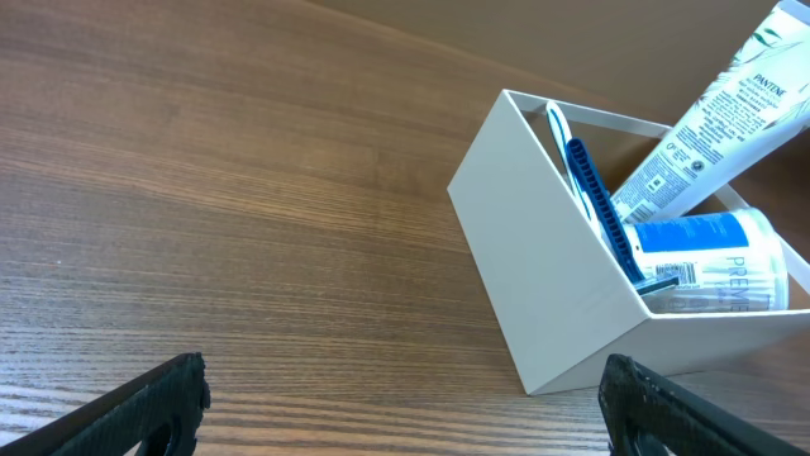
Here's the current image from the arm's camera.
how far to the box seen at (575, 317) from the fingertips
roughly 6.2in
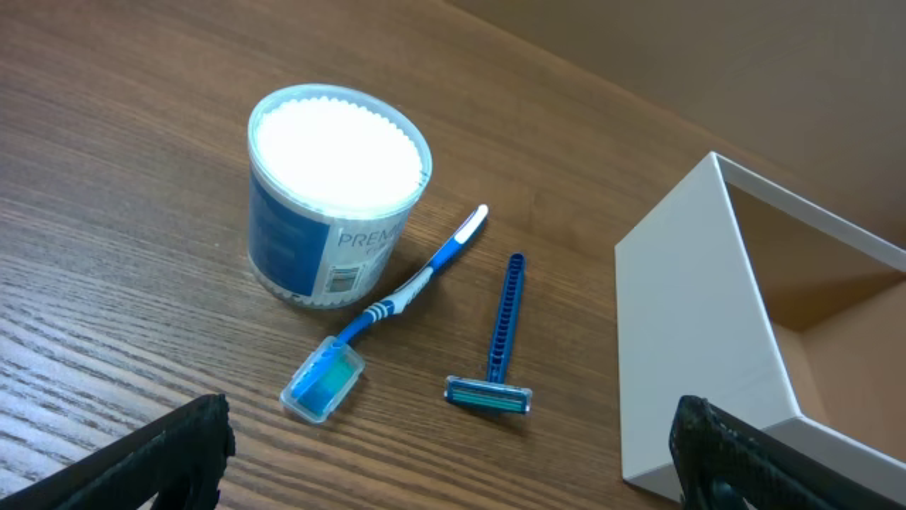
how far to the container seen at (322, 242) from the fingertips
roughly 4.8in
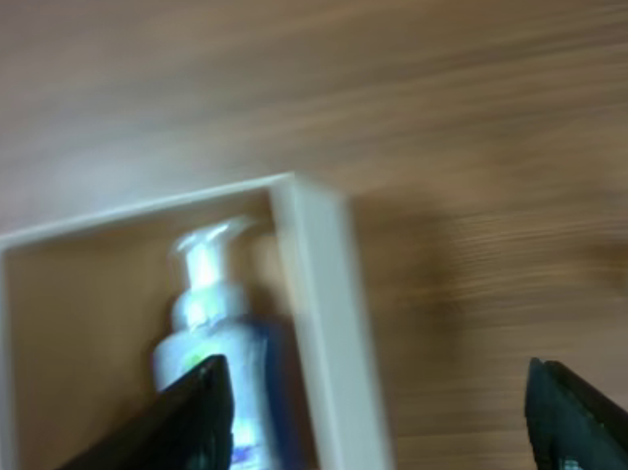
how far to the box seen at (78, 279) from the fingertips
roughly 12.6in
